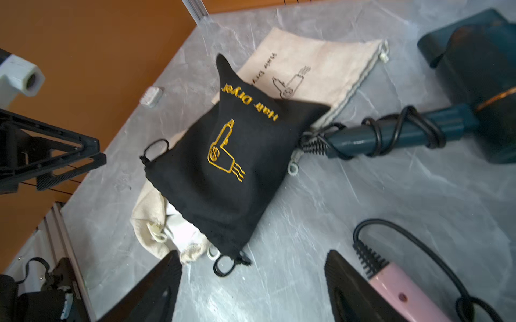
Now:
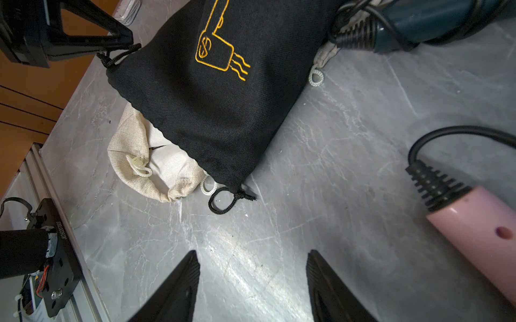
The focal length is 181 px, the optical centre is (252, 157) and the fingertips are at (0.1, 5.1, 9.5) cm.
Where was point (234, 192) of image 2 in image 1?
[234, 259]
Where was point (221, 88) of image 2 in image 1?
[225, 182]
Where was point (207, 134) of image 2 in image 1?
[215, 218]
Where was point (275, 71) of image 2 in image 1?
[261, 176]
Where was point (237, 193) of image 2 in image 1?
[236, 260]
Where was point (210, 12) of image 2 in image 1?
[218, 133]
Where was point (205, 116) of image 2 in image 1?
[214, 205]
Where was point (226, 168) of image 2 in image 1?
[228, 241]
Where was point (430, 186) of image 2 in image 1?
[366, 260]
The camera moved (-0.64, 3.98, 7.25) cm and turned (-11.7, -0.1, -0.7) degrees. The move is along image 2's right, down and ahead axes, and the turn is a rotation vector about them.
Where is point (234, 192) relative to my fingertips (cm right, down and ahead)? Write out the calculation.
In image 1: (234, 259)
Lens distortion: small, but non-square pixels can throw off triangulation
Estimated depth ~ 18.1 cm
Right of the camera ~ -1.7 cm
Down from the camera ~ 3.3 cm
Offset = (right, down, depth) - fingertips = (-1.7, 3.3, 18.1) - (0.1, 5.1, 9.5) = (-1.8, -1.8, 8.6) cm
Is that point where the fingertips would close? no
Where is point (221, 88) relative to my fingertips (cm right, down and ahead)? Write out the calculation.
In image 1: (225, 182)
Lens distortion: small, but non-square pixels can throw off triangulation
Estimated depth ~ 15.4 cm
Right of the camera ~ -2.6 cm
Down from the camera ~ -5.5 cm
Offset = (right, down, depth) - fingertips = (-2.6, -5.5, 15.4) - (0.1, 5.1, 9.5) = (-2.7, -10.6, 5.9) cm
Is that point where the fingertips would close? no
